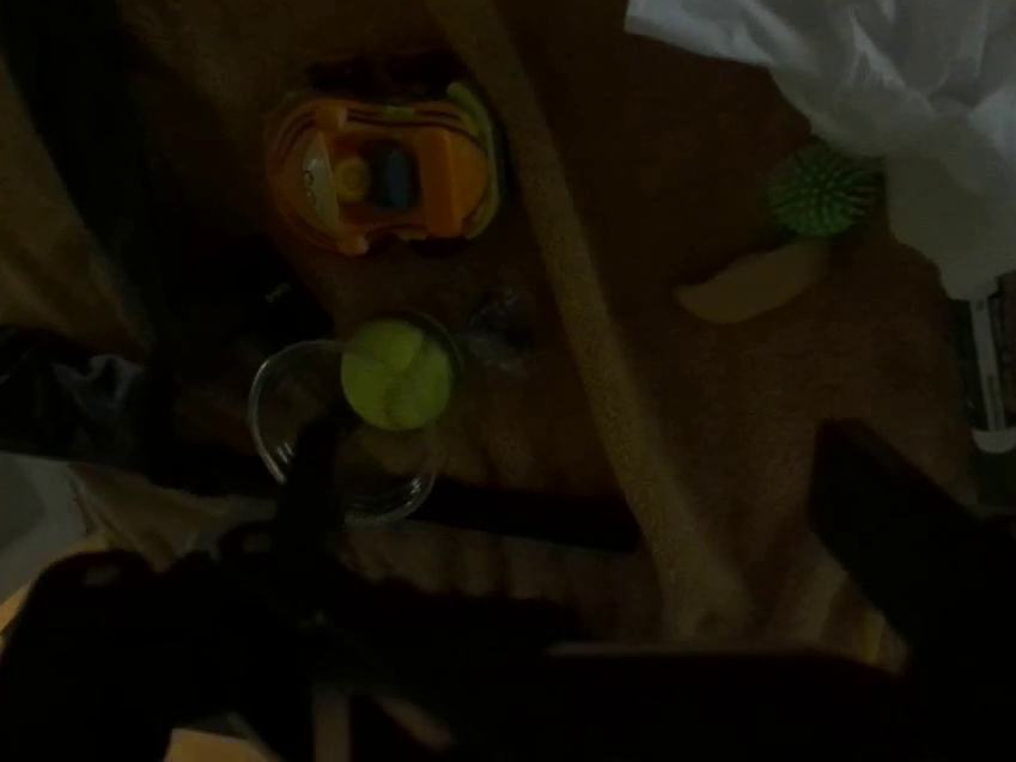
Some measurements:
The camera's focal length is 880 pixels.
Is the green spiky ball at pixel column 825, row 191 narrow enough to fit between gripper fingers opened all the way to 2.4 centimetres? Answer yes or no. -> no
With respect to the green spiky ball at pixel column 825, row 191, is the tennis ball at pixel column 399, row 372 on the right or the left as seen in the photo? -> left
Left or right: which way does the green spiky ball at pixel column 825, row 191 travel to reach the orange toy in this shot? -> left
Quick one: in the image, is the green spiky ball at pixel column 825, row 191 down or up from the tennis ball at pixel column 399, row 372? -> up
